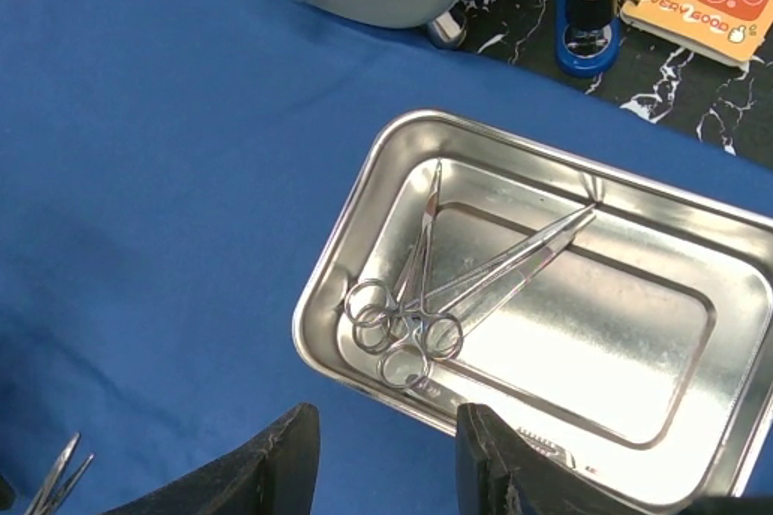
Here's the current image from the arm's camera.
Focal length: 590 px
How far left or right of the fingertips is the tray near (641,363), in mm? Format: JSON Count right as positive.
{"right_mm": 133}
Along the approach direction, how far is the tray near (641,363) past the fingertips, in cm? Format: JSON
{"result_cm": 11.4}
